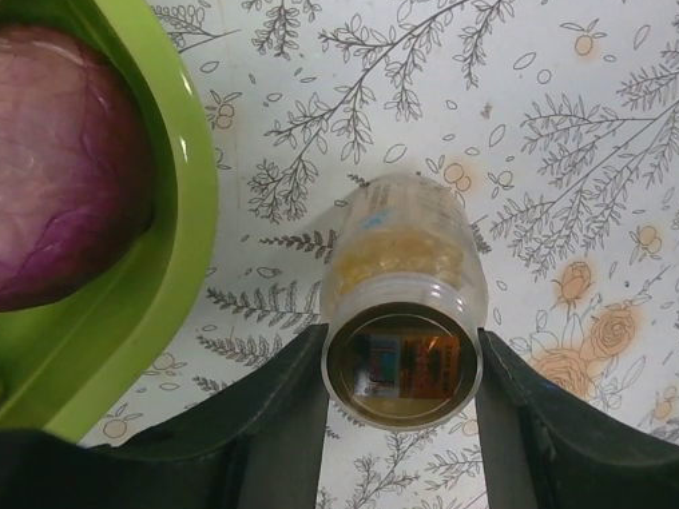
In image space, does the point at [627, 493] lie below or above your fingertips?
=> below
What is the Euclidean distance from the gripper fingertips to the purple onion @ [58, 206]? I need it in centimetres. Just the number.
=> 9.1
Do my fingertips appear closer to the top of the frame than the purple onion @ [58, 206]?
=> no
